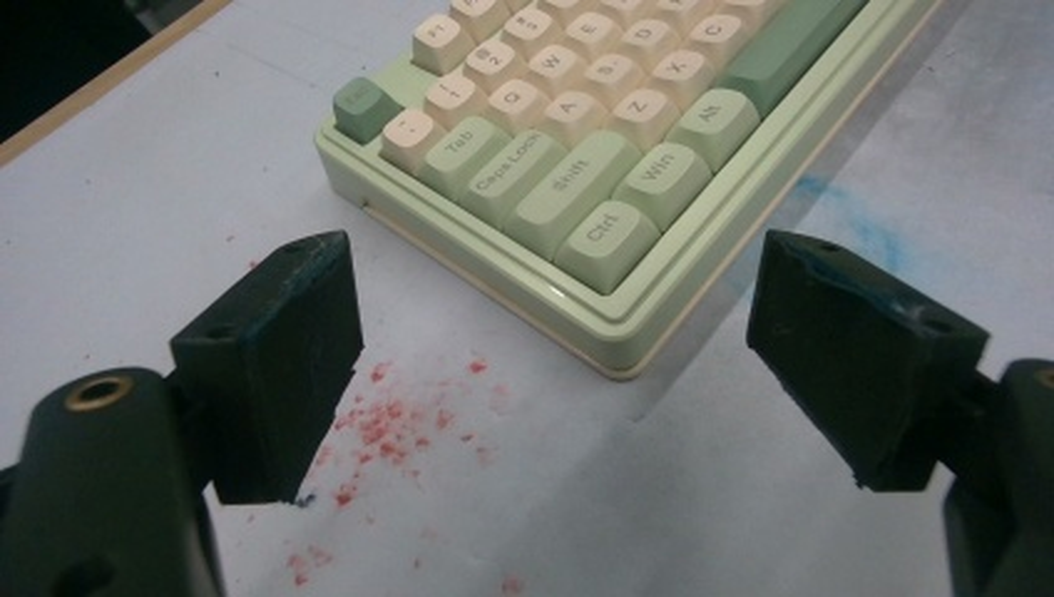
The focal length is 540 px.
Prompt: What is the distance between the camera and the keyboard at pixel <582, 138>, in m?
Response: Estimated at 0.158 metres.

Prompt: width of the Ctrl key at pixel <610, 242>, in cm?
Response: 2.2 centimetres or so.

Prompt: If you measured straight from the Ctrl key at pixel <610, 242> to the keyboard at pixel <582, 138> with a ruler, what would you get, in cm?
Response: My estimate is 4.2 centimetres.

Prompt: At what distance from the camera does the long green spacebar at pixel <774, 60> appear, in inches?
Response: I'd estimate 5.9 inches.

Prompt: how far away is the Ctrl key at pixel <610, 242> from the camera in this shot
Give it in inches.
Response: Looks like 5.2 inches.

